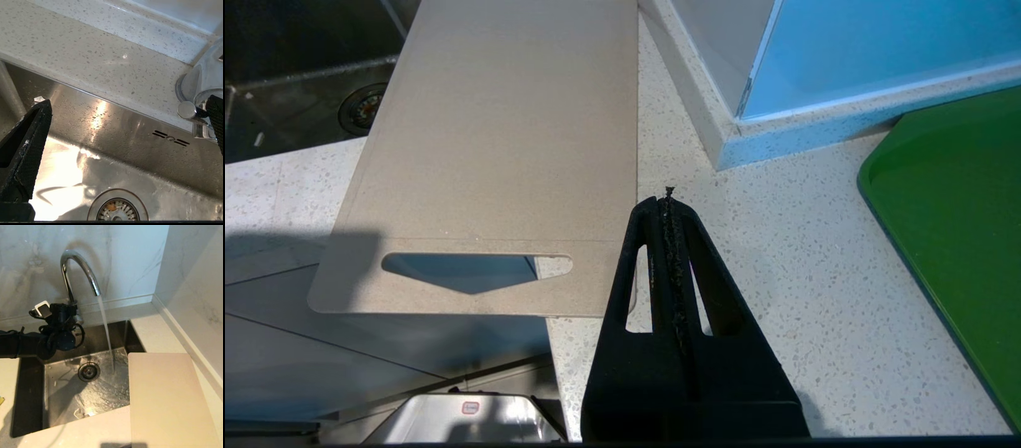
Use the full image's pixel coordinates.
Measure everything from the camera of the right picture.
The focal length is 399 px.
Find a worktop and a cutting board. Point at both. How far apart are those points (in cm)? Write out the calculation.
Worktop: at (785, 279), depth ≈ 30.5 cm
Cutting board: at (499, 155), depth ≈ 36.0 cm
Offset across the image ≈ 26.0 cm
Depth offset = 36.0 - 30.5 = 5.5 cm
Total distance = √(offset across the image² + depth offset²) = √(26.0² + 5.5²) = 26.6 cm
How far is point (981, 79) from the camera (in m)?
0.349
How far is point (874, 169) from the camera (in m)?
0.344
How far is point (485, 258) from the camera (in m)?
0.319
